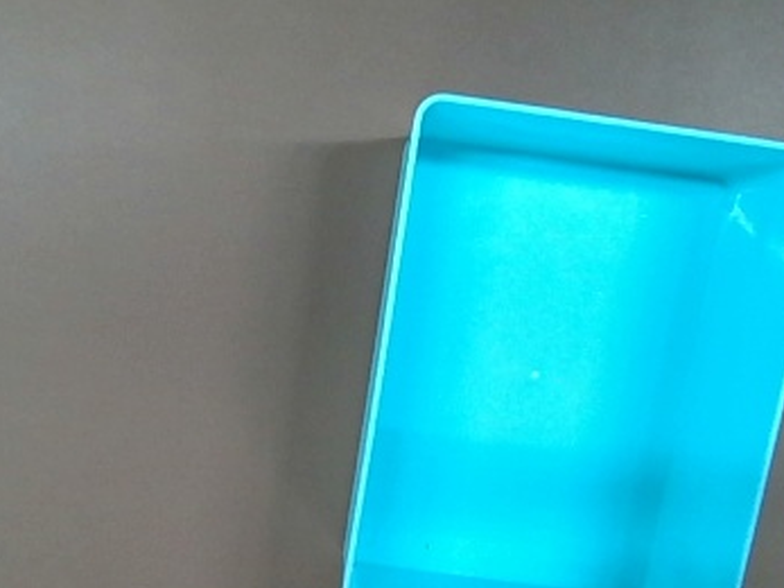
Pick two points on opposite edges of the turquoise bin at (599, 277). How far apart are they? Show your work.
Actual span ≈ 25.2 cm
Opposite edges: (376, 359), (778, 421)
Span in pixels = √((778 - 376)² + (421 - 359)²) = 407 px
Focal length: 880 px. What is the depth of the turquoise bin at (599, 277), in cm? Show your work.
Distance = focal length · actual span / span in pixels = 880 · 25.2 / 407 = 54.5 cm
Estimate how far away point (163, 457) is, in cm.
62.0
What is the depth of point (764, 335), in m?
0.532
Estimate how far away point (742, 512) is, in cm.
53.5
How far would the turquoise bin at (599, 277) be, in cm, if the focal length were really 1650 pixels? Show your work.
Distance = focal length · actual span / span in pixels = 1650 · 25.2 / 407 = 102.2 cm
